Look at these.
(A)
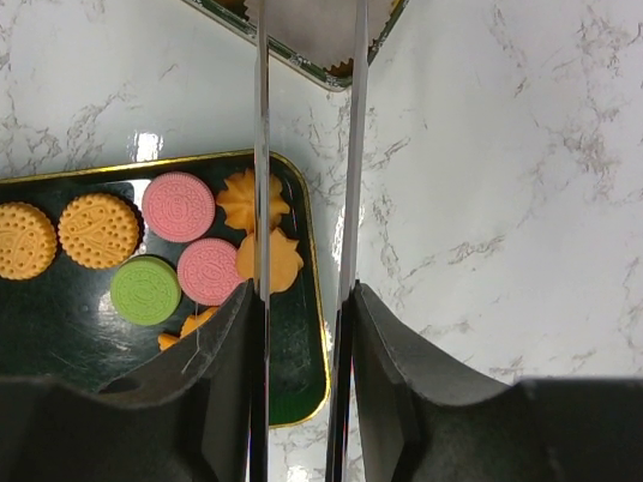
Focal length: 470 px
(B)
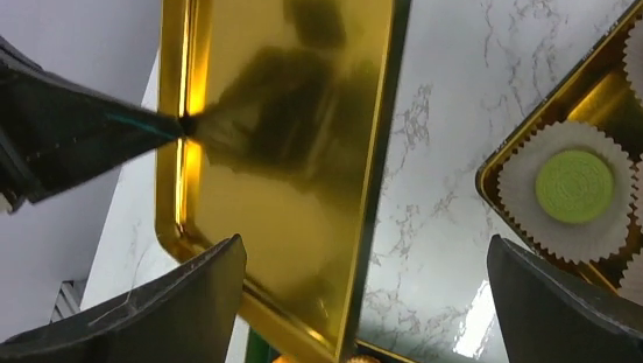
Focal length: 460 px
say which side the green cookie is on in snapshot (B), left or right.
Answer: right
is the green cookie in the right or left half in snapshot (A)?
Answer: left
